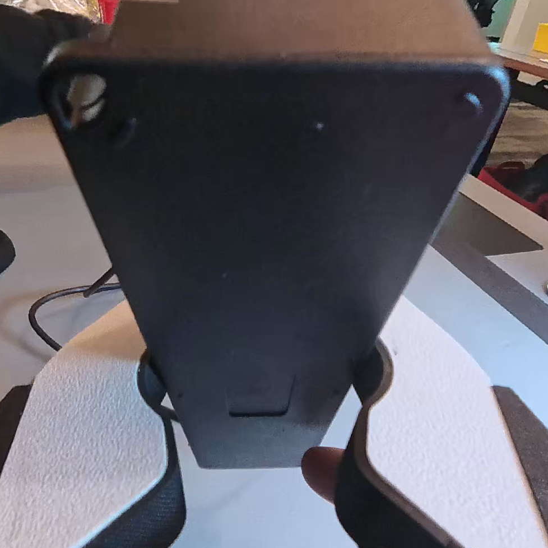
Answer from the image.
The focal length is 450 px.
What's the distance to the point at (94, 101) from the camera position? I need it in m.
0.049 m.

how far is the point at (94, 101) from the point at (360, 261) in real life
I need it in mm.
42 mm.

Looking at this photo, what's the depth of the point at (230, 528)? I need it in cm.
21.7 cm.

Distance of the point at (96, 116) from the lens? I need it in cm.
5.0 cm.

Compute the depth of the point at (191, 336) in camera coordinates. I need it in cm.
8.6 cm.

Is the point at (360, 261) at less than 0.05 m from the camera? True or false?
False.

